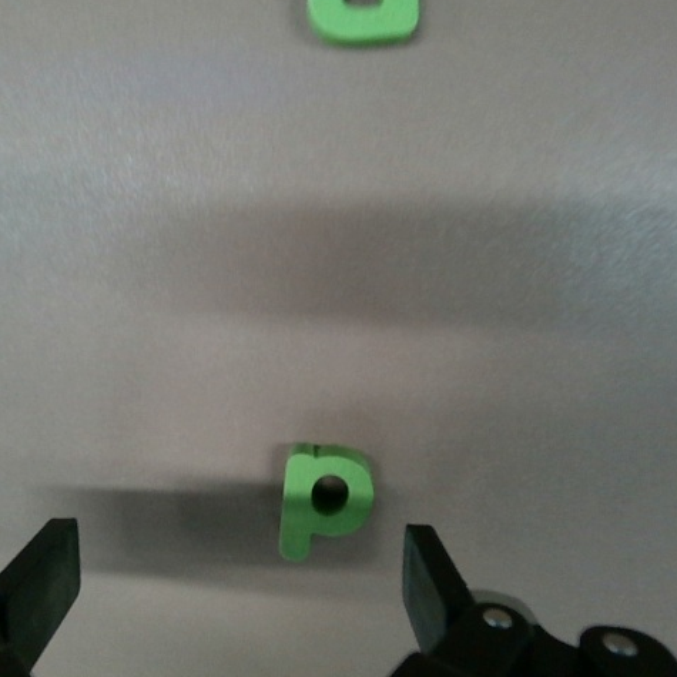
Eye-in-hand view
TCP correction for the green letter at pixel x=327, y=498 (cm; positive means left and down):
(-2.4, -1.9)
